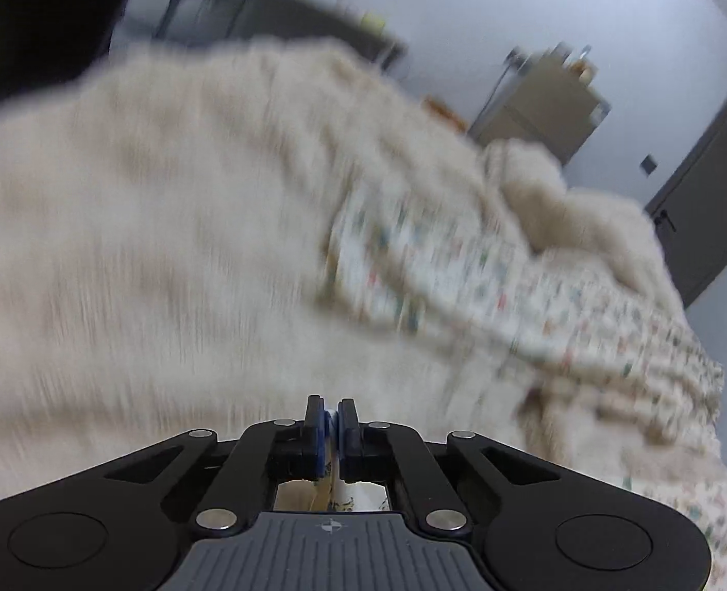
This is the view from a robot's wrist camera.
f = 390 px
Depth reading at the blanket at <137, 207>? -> ~22.9 cm
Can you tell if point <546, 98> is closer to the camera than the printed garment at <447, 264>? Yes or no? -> no
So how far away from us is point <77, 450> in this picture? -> ~12.3 cm
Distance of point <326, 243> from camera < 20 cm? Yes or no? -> no
